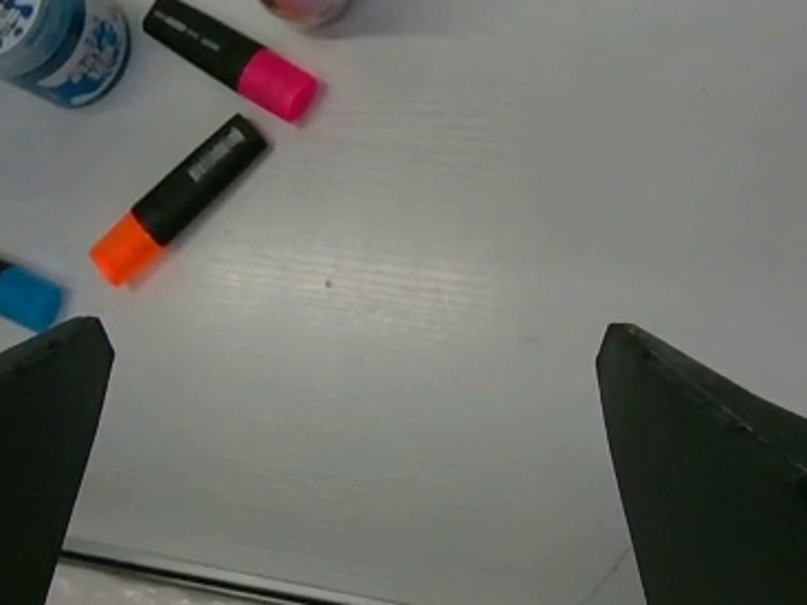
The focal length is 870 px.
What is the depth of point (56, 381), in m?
0.128
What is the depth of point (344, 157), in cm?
41.6
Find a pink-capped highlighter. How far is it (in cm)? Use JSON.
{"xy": [218, 49], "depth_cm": 42.8}
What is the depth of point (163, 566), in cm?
40.9
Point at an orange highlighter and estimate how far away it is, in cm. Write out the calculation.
Pixel: (227, 152)
Edge pixels: (103, 274), (254, 126)
Size in pixels = √((254 - 103)² + (274 - 126)²) = 211 px
Actual size ≈ 10.5 cm
Distance from the camera = focal length × actual size / size in pixels = 870 × 10.5 / 211 = 43.3 cm
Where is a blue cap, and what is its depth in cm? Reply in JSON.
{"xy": [27, 300], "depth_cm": 44.0}
